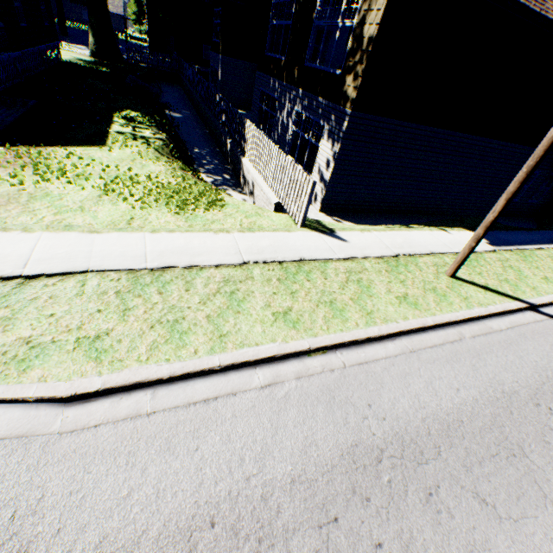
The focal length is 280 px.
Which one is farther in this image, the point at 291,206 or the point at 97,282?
the point at 291,206

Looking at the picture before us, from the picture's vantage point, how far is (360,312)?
5.00 meters

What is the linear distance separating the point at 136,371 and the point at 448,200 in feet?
47.8

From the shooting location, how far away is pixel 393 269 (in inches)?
253

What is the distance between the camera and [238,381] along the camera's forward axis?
3.62 metres

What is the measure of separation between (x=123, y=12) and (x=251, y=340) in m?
95.9

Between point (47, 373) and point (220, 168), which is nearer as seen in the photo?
point (47, 373)

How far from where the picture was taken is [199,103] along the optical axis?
19.0 m

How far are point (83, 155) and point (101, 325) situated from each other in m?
6.95

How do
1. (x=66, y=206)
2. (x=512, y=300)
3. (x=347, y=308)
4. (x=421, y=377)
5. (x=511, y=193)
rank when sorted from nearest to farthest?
(x=421, y=377), (x=347, y=308), (x=511, y=193), (x=66, y=206), (x=512, y=300)

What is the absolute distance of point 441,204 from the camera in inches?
513

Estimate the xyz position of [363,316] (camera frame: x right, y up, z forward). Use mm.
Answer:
(1545, -715, 4918)

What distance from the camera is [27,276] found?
410 cm

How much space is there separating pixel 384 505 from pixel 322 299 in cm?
295

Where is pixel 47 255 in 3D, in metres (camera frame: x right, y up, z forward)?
(-3.73, 0.35, 4.52)

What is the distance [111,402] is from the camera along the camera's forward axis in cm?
312

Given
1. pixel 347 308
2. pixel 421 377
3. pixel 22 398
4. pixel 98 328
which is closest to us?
pixel 22 398

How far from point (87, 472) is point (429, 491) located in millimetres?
3532

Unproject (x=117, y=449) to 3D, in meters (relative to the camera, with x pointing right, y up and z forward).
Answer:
(-1.60, -1.74, 2.78)

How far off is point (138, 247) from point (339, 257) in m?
4.17

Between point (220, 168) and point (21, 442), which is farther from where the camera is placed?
point (220, 168)

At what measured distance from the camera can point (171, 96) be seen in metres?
23.2

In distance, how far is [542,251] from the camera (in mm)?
9352
